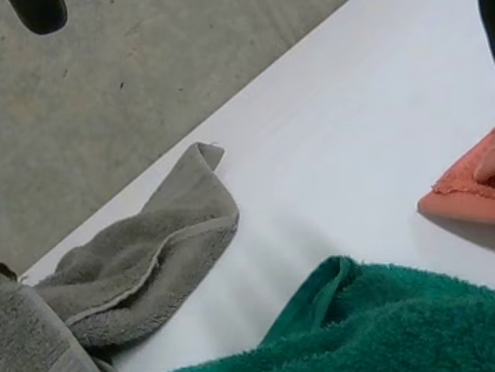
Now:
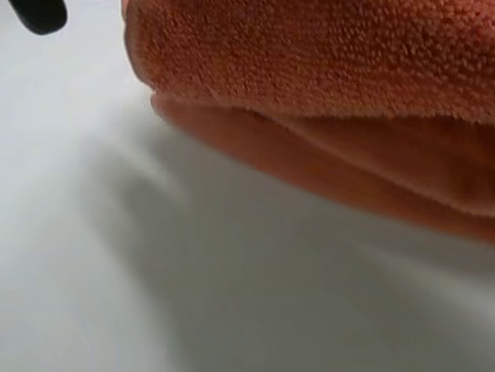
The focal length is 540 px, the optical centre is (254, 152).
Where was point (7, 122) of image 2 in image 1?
[431, 120]
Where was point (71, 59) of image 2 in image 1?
[465, 72]
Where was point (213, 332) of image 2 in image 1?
out of view
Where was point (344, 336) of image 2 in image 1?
out of view
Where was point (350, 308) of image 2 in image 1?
out of view
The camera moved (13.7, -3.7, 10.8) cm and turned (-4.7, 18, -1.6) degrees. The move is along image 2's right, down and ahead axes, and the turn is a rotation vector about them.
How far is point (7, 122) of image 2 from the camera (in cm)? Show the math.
In image 1: (431, 120)
Lens distortion: small
Without the rotation = (431, 120) rotated by (4.7, -18, 1.6) degrees = (257, 80)
Parallax in x = 257 - 7 = 250 px
Pixels from centre = 257 - 254 = 3 px
Depth = (focal length * move right - pixels from centre * move ahead) / parallax = (540 * 13.7 - 3 * 10.8) / 250 = (7398 - 32.4) / 250 = 7365.6 / 250 = 29.5 cm
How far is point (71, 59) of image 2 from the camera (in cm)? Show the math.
In image 1: (465, 72)
Lens distortion: small
Without the rotation = (465, 72) rotated by (4.7, -18, 1.6) degrees = (290, 36)
Parallax in x = 290 - 71 = 219 px
Pixels from centre = 290 - 254 = 36 px
Depth = (focal length * move right - pixels from centre * move ahead) / parallax = (540 * 13.7 - 36 * 10.8) / 219 = (7398 - 388.8) / 219 = 7009.2 / 219 = 32.0 cm
